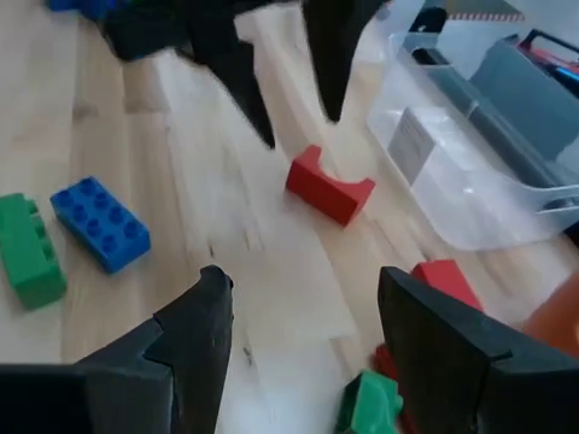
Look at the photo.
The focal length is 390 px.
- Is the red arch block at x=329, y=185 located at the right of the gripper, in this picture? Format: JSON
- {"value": true}
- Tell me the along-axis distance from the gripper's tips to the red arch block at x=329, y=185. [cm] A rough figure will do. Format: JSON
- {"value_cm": 19}
